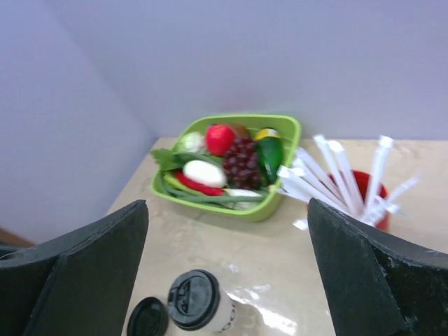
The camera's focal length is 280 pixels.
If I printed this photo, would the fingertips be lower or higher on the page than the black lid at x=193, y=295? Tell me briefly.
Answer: The fingertips are higher in the photo.
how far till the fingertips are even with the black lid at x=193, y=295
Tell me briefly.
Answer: I'd say 4.2 centimeters.
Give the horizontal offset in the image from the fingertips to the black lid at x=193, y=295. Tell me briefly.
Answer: Just about 5.4 centimeters left.
